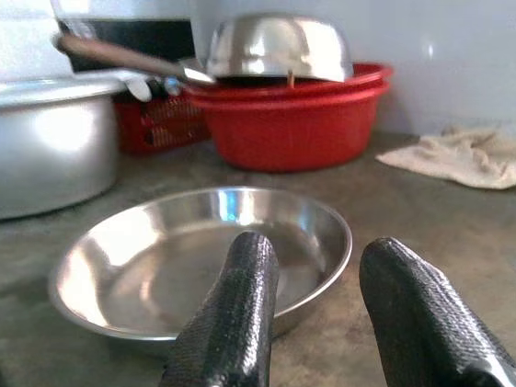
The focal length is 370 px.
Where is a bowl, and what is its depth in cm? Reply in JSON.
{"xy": [133, 279], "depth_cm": 25.9}
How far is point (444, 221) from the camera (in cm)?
31.9
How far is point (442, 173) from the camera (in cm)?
42.4
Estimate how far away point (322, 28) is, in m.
0.439
